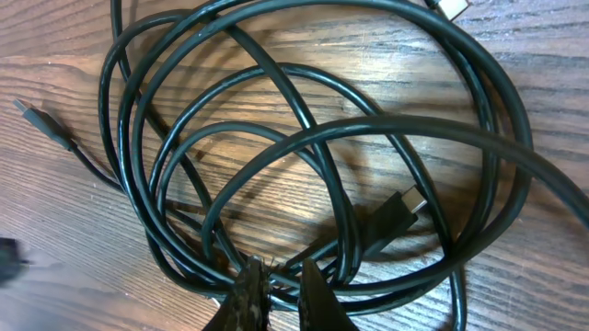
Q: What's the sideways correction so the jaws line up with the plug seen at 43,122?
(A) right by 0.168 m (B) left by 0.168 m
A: (B) left by 0.168 m
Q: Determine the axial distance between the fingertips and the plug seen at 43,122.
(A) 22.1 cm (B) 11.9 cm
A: (B) 11.9 cm
